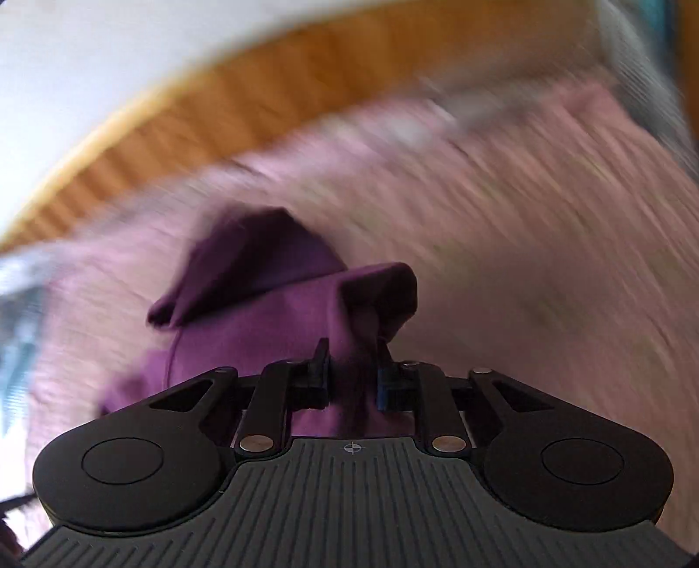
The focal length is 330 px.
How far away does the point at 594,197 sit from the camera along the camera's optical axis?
12.24 inches

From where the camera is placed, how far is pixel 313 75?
409 millimetres

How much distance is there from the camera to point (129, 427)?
2.13 inches

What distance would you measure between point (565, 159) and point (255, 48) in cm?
46.0

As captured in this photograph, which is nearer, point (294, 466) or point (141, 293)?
point (294, 466)

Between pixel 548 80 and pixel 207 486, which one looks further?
pixel 548 80

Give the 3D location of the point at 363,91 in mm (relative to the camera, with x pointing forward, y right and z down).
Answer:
(439, 10, -295)

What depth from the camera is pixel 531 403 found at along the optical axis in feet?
0.233

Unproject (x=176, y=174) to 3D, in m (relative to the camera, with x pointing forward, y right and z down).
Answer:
(0.486, -0.319, -0.191)

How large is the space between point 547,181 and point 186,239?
1.726 ft

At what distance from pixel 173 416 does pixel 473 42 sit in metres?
0.557

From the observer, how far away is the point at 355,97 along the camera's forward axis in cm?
44.7

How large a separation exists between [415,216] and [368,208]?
0.062 metres

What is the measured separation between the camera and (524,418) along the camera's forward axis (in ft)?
0.203

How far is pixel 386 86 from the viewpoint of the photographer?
1.434ft

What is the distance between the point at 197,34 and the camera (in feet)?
1.048

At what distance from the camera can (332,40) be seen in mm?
368

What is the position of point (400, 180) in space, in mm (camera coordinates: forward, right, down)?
(405, 56, -132)

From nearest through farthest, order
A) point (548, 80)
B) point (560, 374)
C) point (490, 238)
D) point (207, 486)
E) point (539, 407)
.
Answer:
1. point (207, 486)
2. point (539, 407)
3. point (560, 374)
4. point (490, 238)
5. point (548, 80)

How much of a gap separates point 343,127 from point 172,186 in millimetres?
318

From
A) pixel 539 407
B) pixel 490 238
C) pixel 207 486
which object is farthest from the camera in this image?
pixel 490 238

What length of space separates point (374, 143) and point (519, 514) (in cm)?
45.4

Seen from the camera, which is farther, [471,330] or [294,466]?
[471,330]
